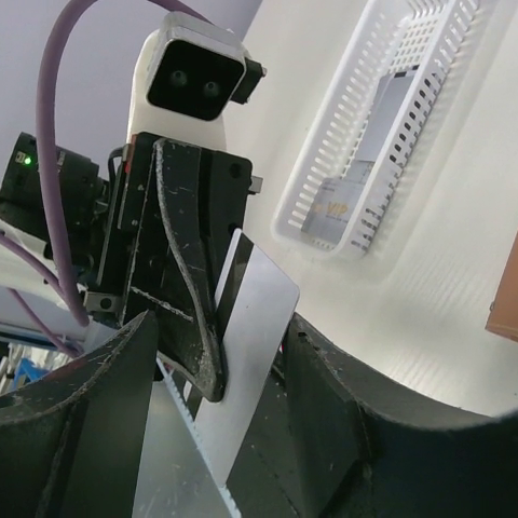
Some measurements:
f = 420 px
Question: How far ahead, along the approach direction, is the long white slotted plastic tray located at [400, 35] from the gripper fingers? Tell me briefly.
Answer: Close to 36.0 cm.

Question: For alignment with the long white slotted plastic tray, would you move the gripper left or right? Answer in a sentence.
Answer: For the long white slotted plastic tray, it's right.

